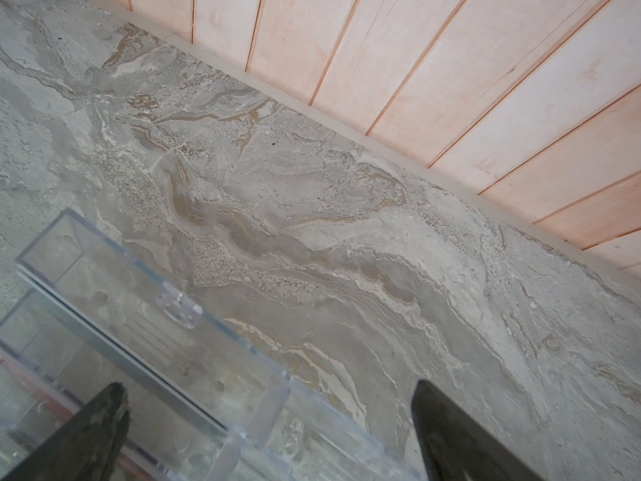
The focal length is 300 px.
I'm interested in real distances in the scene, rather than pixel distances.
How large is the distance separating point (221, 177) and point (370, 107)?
0.569 ft

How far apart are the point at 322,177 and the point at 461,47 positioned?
145 mm

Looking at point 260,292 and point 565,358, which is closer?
point 260,292

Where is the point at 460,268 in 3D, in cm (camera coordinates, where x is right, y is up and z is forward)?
(12.0, -2.3, 28.7)

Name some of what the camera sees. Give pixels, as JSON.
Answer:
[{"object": "clear rack", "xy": [159, 319]}]

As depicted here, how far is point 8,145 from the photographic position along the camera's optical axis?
17.0 cm

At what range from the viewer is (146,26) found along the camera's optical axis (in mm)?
260

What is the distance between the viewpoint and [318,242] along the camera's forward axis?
240 millimetres

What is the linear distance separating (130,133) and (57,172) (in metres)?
0.06

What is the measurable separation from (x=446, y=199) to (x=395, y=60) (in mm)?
130

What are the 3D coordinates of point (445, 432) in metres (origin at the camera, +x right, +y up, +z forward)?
(0.033, -0.049, 0.088)

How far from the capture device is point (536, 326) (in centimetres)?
29.6

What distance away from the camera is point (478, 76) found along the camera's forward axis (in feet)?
0.88

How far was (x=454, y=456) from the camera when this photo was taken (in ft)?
0.29

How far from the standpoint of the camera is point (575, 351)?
0.30 metres

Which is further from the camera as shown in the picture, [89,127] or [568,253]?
[568,253]

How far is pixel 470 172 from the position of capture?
1.135 ft
